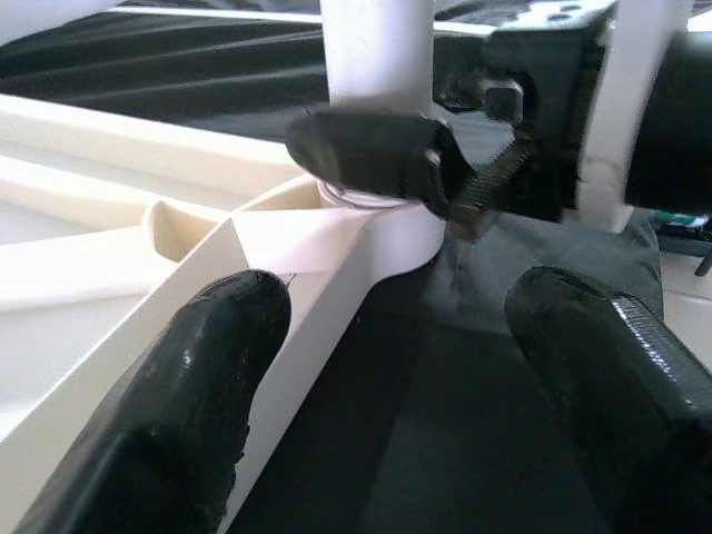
**Question:** Estimate the distance from the camera to the spot at <353, 126>.
[A] 3.9 inches
[B] 5.6 inches
[C] 8.0 inches
[D] 11.5 inches
**Answer:** B

**Question:** How far away does the spot at <208, 189> sit from the point where this was shot?
[A] 9.0 inches
[B] 1.6 inches
[C] 5.0 inches
[D] 2.8 inches
**Answer:** A

**Question:** Is it the case that the spot at <104, 205> lies farther from the camera than the spot at <445, 88>?
[A] No
[B] Yes
**Answer:** B

**Question:** Check: the spot at <339, 491> nearer than 3.1 inches to camera?
[A] No
[B] Yes
**Answer:** A

**Question:** distance camera the spot at <583, 40>
[A] 5.9 inches
[B] 4.1 inches
**Answer:** B

**Question:** What is the depth value of the spot at <462, 396>?
[A] 17.4 inches
[B] 6.3 inches
[C] 10.4 inches
[D] 3.8 inches
**Answer:** B

